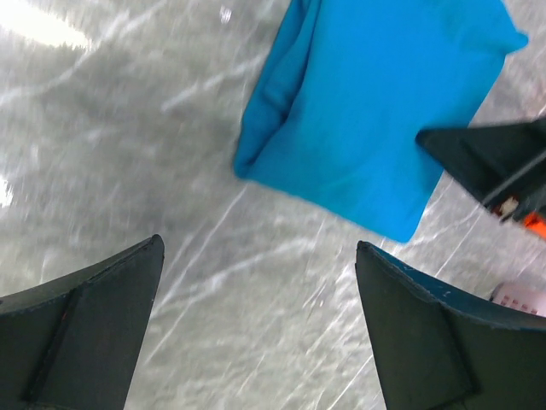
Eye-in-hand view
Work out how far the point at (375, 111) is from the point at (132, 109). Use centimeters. 17.4 cm
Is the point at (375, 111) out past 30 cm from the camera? no
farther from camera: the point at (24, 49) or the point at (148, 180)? the point at (148, 180)
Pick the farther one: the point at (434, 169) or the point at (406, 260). the point at (406, 260)
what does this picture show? a folded piece of blue fabric on a grey marbled surface, with two dark gripper jaws at the bottom and another dark pointed tip touching the fabric from the right.
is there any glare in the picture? yes, a bright reflection at the top left
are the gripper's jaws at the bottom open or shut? they're open, with a wide gap between them.
